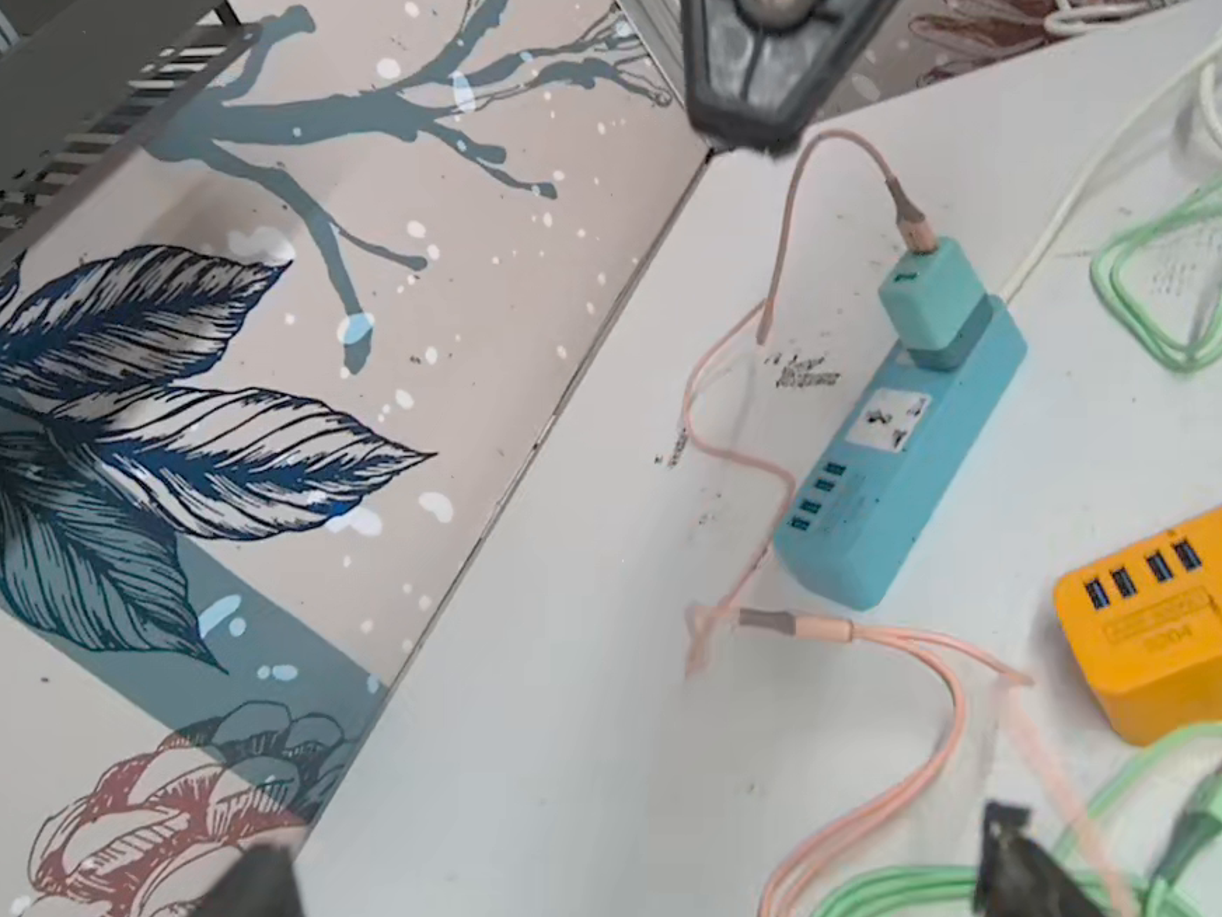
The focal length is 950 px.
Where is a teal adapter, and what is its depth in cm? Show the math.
Pixel: (868, 495)
Edges: (800, 582), (977, 278)
Span in the image = √((977 - 800)² + (582 - 278)²) = 352 px
Physical span ≈ 15.6 cm
Distance from the camera = focal length × physical span / span in the image = 950 × 15.6 / 352 = 42.1 cm
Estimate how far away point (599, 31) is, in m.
0.856
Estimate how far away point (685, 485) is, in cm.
56.4
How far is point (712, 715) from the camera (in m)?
0.433
